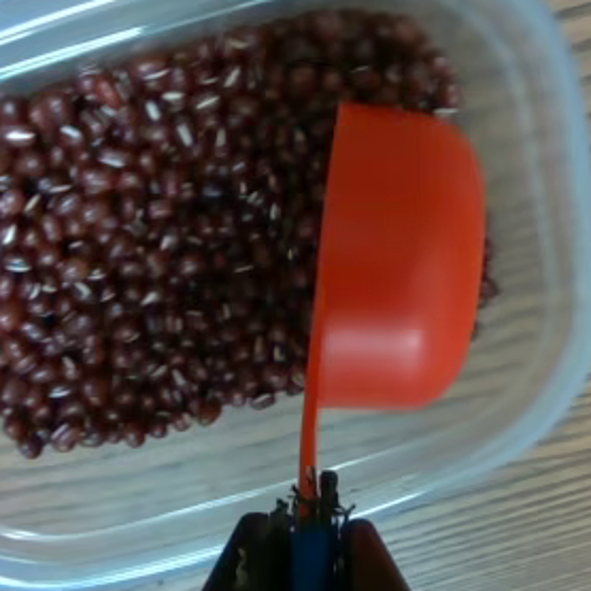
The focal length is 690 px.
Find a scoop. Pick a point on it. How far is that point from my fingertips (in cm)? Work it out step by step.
Where the fingertips would meet: at (326, 553), depth ≈ 9.5 cm
Scoop: at (402, 232), depth ≈ 12.1 cm
Ahead = object depth − fingertip depth = 12.1 − 9.5 = 2.6 cm
Right of the fingertips ≈ 1.3 cm
Down from the fingertips ≈ -4.7 cm
Total distance = √(ahead² + right² + down²) = √(2.6² + 1.3² + (-4.7)²) = 5.5 cm
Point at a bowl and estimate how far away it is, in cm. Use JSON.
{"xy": [90, 517], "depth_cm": 23.2}
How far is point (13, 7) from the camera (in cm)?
17.1
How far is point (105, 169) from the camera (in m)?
0.156
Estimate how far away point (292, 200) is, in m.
0.167
